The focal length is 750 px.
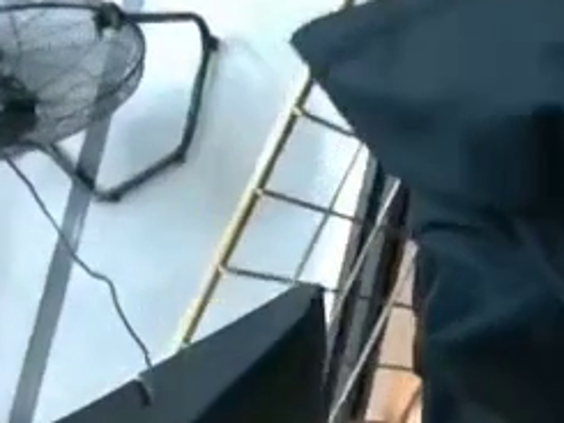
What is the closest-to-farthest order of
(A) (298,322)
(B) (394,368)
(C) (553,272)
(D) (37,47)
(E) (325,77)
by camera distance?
1. (A) (298,322)
2. (C) (553,272)
3. (E) (325,77)
4. (B) (394,368)
5. (D) (37,47)

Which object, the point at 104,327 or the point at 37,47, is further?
the point at 104,327

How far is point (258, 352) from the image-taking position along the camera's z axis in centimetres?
8.5

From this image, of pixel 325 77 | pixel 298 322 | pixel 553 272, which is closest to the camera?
pixel 298 322

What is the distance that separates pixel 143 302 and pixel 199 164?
0.32m

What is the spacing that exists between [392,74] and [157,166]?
159.9 centimetres

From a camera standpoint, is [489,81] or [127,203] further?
[127,203]

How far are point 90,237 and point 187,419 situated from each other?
184.7cm

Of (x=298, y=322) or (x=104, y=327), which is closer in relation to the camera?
(x=298, y=322)

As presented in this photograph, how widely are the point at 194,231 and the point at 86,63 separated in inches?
15.66

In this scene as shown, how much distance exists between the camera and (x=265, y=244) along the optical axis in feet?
5.03

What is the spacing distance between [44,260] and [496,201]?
1.88 metres

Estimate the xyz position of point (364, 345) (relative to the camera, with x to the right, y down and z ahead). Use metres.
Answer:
(0.039, 0.063, 0.349)

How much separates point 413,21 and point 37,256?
73.92 inches

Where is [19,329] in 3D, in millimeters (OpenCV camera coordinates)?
(-605, 283, 1976)

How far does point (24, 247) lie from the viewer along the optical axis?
201.3cm

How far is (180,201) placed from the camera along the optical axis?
5.617 ft

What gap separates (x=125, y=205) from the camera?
1813mm

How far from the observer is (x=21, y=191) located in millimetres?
2051

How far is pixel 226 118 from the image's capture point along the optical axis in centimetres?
166.5

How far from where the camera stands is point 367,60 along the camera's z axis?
20.8cm

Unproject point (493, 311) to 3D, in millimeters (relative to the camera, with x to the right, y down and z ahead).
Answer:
(56, 27, 193)

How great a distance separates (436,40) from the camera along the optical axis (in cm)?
19.7
